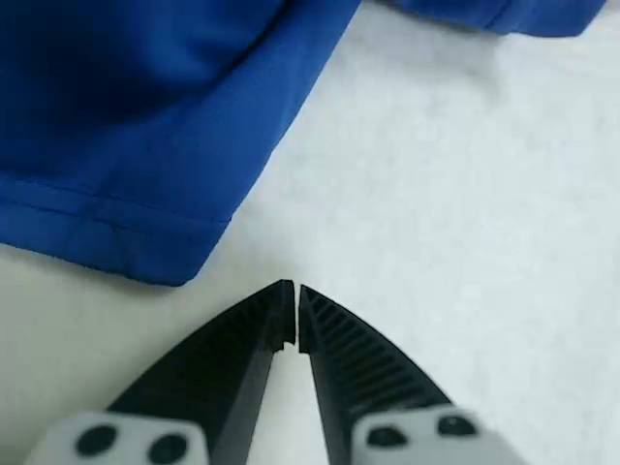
the depth at the spot at (131,228)? Give it in meters. Number only.
0.126
Is distance camera to the spot at (498,241) smaller than 0.1 m? Answer yes or no.
No.
Estimate the distance from the camera to the spot at (462,236). Give it in meters. Number only.
0.136
Determine the distance from the spot at (422,38) to the spot at (71,357). Give it in meters. Number only.
0.143
What's the range from the camera to the spot at (339,170)? Give it in meters. Number only.
0.134
